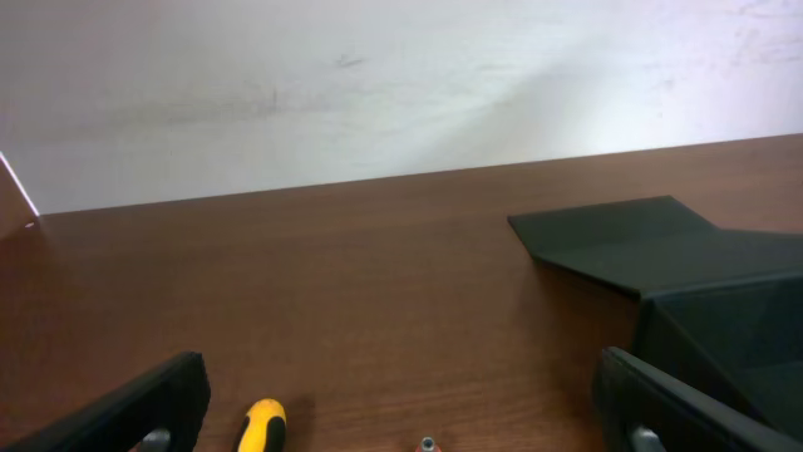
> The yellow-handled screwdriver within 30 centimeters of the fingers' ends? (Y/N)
Y
